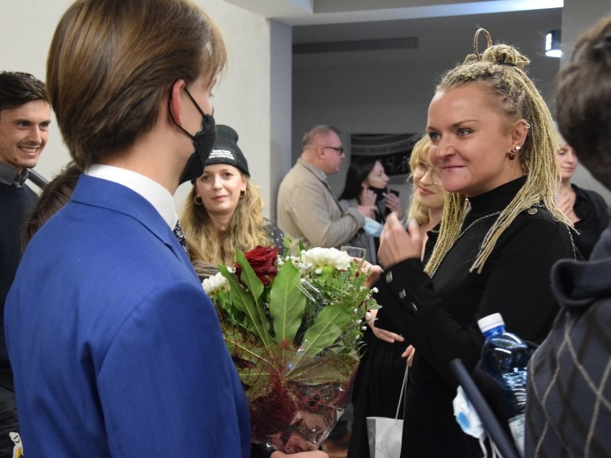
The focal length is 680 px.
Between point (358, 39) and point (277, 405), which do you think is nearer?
point (277, 405)

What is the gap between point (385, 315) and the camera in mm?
2556

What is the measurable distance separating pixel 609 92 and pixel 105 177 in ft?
2.27

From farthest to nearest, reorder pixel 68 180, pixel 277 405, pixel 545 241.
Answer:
1. pixel 68 180
2. pixel 545 241
3. pixel 277 405

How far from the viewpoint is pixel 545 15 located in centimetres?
673

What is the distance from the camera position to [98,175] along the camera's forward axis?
1.02 m

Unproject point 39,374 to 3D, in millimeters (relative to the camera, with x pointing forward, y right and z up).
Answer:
(930, -360, -198)

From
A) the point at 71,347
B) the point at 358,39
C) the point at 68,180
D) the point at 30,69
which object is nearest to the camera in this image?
the point at 71,347

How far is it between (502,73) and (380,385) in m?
1.37

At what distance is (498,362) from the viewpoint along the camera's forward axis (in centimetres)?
108

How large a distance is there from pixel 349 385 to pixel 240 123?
4.42 meters

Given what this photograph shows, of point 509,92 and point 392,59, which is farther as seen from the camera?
point 392,59

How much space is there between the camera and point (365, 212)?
5567 millimetres

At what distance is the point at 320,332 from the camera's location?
128cm

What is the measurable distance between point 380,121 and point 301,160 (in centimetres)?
485

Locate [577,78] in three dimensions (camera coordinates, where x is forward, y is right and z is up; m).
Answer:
(0.75, 0.30, 0.17)

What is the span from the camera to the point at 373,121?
9884 mm

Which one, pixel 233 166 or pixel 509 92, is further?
pixel 233 166

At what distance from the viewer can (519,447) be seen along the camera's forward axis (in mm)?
903

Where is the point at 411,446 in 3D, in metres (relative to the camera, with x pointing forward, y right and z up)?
(1.71, 0.27, -0.55)

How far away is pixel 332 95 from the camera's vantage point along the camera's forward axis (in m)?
10.1

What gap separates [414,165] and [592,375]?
272 cm

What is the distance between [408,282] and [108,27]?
34.0 inches
